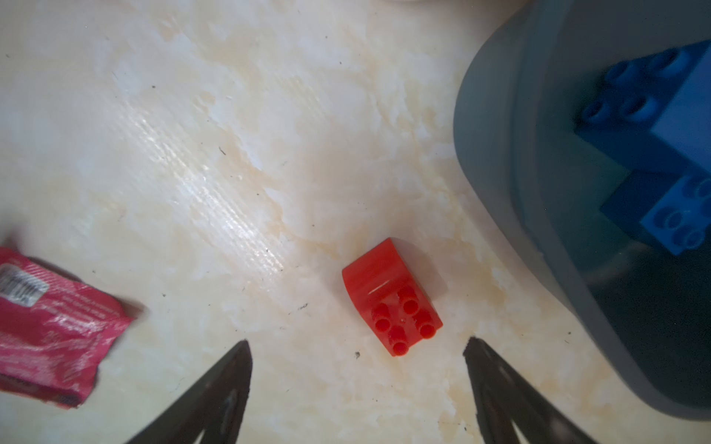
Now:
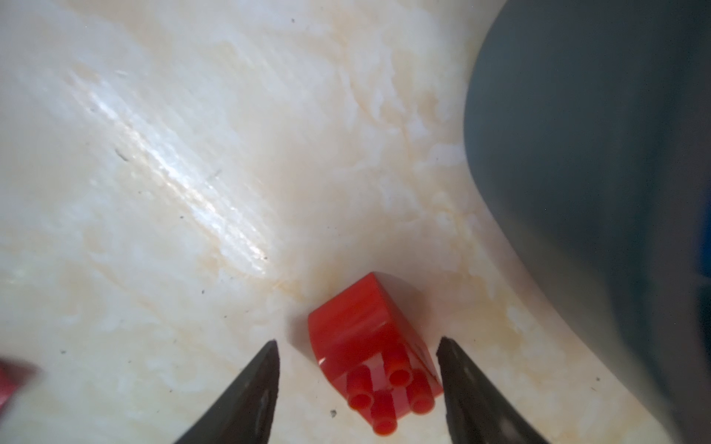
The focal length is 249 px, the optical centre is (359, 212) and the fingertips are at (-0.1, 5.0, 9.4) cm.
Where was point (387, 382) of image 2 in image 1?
[401, 313]
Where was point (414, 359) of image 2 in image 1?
[421, 298]
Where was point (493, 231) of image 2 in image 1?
[478, 207]
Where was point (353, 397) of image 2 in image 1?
[377, 321]
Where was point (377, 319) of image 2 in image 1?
[393, 270]
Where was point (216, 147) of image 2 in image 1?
[284, 145]
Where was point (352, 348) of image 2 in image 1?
[376, 289]
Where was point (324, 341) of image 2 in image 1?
[355, 285]
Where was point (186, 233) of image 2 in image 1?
[260, 205]
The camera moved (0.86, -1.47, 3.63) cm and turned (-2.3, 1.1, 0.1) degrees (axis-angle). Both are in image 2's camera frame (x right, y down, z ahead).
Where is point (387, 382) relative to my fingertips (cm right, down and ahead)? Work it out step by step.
Match in image 1: (401, 313)
Lens distortion: small
With the camera's turn undone = (401, 313) rotated by (2.3, -1.1, -0.1) degrees = (396, 301)
Parallax in y = 301 - 382 = -81 px
Pixels from centre = 301 - 212 = 89 px
Depth = (focal length · move down - pixels from centre · move ahead) / parallax = (249 · (-1.47) - 89 · 3.63) / (-81) = (-366.03 - 323.07) / (-81) = -689.1 / (-81) = 8.5 cm
Right of the camera ≈ 1.0 cm
Down from the camera ≈ 5.5 cm
Offset = (right, down, depth) - fingertips = (1.0, 5.5, 8.5) - (-0.1, 5.0, 9.4) = (1.1, 0.5, -0.9) cm
Would the fingertips close on that exact spot? yes
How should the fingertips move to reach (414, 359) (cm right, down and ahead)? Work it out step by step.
Match in image 1: (421, 298)
Lens distortion: small
With the camera's turn undone = (421, 298) rotated by (2.3, -1.1, -0.1) degrees = (415, 286)
Parallax in y = 286 - 359 = -73 px
Pixels from centre = 286 - 212 = 74 px
Depth = (focal length · move down - pixels from centre · move ahead) / parallax = (249 · (-1.47) - 74 · 3.63) / (-73) = (-366.03 - 268.62) / (-73) = -634.65 / (-73) = 8.7 cm
Right of the camera ≈ 1.9 cm
Down from the camera ≈ 4.8 cm
Offset = (right, down, depth) - fingertips = (1.9, 4.8, 8.7) - (-0.1, 5.0, 9.4) = (2.0, -0.2, -0.7) cm
Would the fingertips close on that exact spot? maybe
